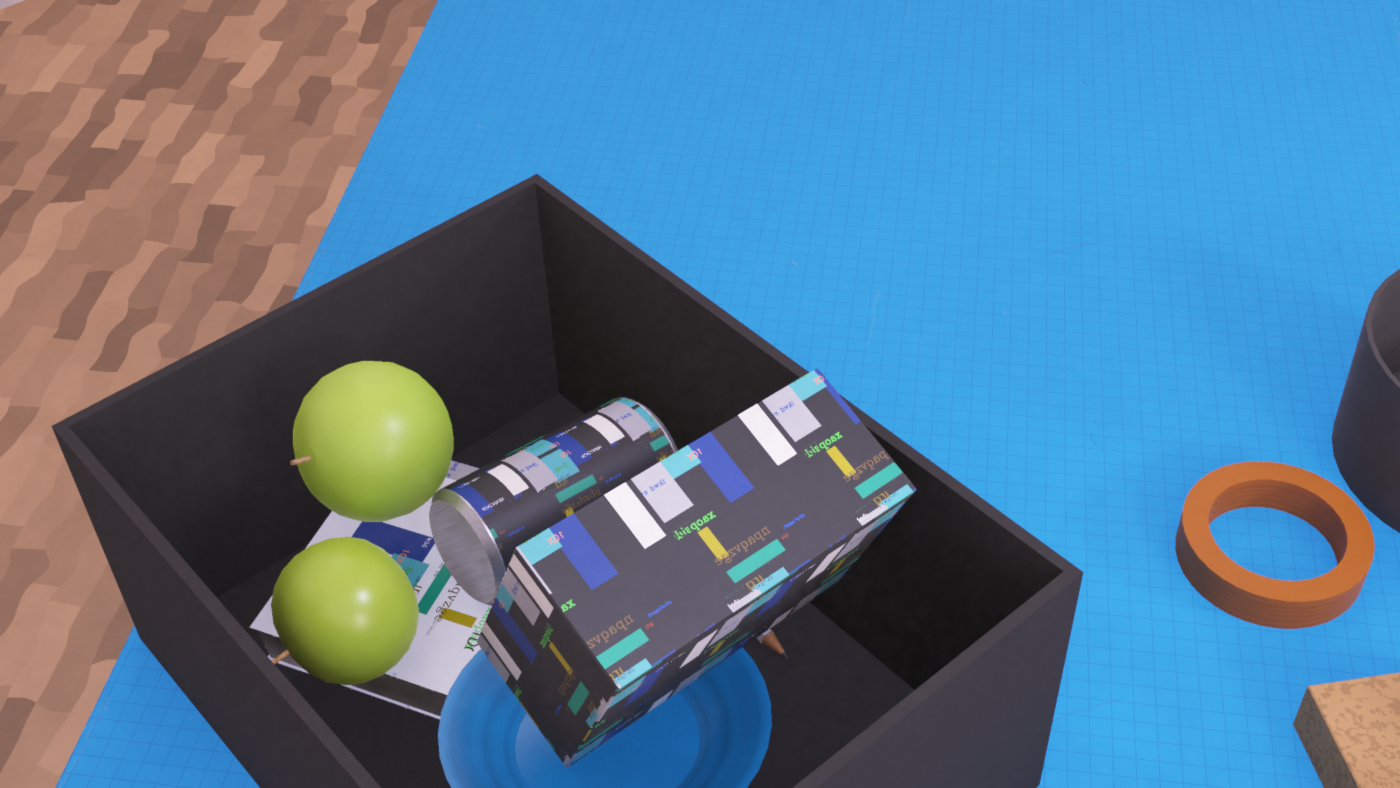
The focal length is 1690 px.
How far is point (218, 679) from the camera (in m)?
0.816
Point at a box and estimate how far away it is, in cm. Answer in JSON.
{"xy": [688, 563], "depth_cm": 71.3}
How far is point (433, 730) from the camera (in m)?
0.899
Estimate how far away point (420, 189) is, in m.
1.242
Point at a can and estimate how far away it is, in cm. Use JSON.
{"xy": [540, 489], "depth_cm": 84.6}
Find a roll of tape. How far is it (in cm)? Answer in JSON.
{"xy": [1254, 588], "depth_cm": 92.6}
